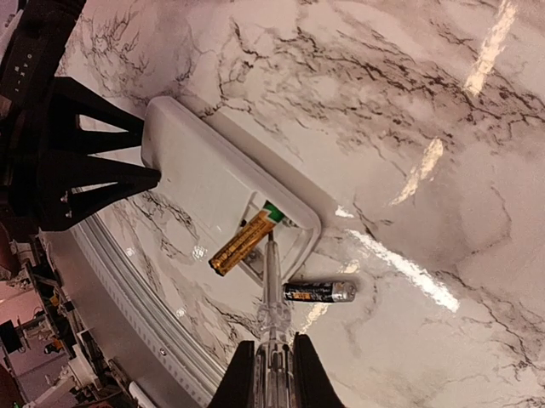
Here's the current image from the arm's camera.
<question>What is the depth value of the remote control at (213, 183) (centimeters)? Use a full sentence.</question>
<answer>Along the camera's viewing axis, the remote control at (213, 183) is 15.2 cm out.</answer>
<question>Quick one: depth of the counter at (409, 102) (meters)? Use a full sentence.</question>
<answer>The z-distance from the camera to the counter at (409, 102) is 0.101 m.</answer>
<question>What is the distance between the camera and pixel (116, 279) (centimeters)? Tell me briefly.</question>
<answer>Pixel (116, 279) is at a depth of 33.8 cm.</answer>
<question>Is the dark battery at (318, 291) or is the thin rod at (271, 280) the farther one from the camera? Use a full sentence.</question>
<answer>In terms of distance to the camera, between the dark battery at (318, 291) and the thin rod at (271, 280) the larger belongs to the dark battery.</answer>
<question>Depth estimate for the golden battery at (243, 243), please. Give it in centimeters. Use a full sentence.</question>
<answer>The golden battery at (243, 243) has a depth from the camera of 13.2 cm.</answer>
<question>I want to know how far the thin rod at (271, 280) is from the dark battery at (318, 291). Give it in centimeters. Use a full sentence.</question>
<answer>The Euclidean distance from the thin rod at (271, 280) to the dark battery at (318, 291) measures 3.8 cm.</answer>
